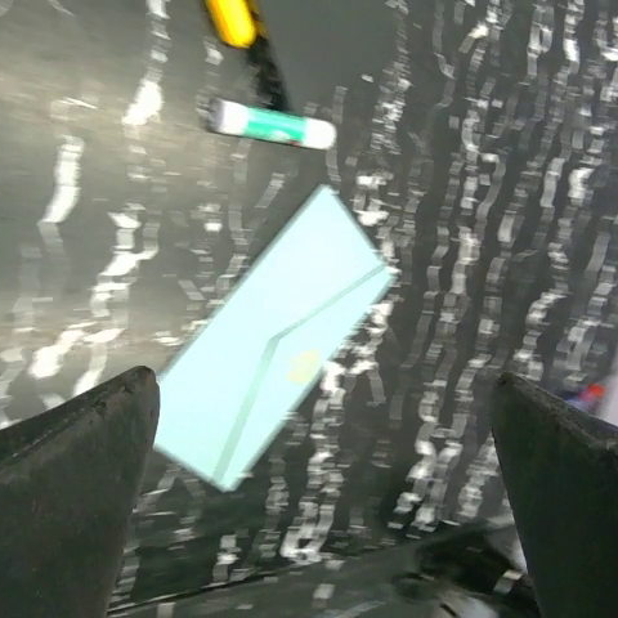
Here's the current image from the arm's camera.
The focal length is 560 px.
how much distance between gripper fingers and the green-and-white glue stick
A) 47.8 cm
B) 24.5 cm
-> B
